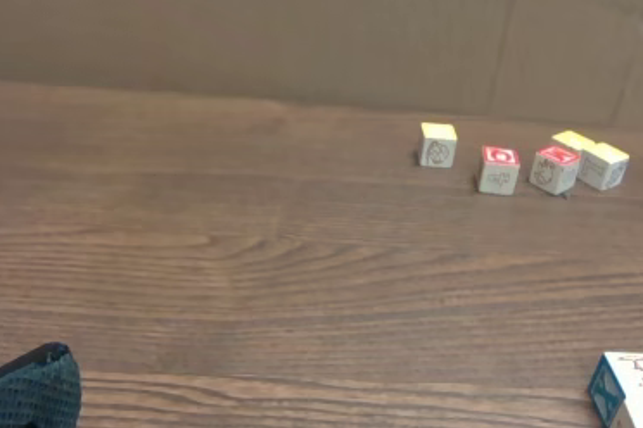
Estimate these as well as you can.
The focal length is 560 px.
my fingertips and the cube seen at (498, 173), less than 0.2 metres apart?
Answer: no
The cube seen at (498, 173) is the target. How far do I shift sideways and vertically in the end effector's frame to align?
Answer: 0.113 metres right; 0.134 metres down
